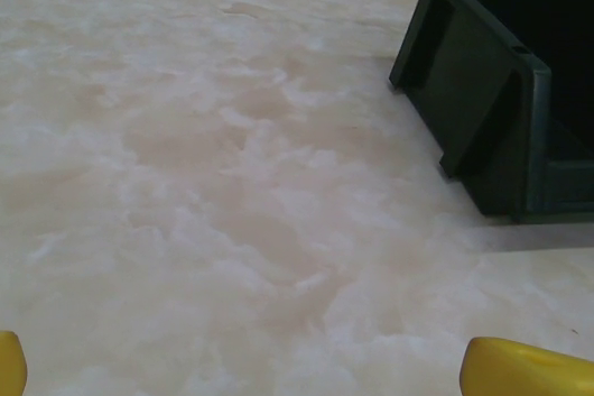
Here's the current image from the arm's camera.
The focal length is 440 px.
For alignment with the black rectangular plastic bin at [499, 66], how much vertical motion in the tool frame does the gripper need, in centimeters? Tell me briefly.
Answer:
Nudge it 3.7 centimetres up.
what's the forward distance to the black rectangular plastic bin at [499, 66] from the fingertips along the tool axis
(Unit: centimeters) Tell me briefly.
Answer:
About 14.4 centimetres, forward only.
Should the TCP slide left or right to align with the black rectangular plastic bin at [499, 66]? Tell me briefly.
Answer:
Easy: right.
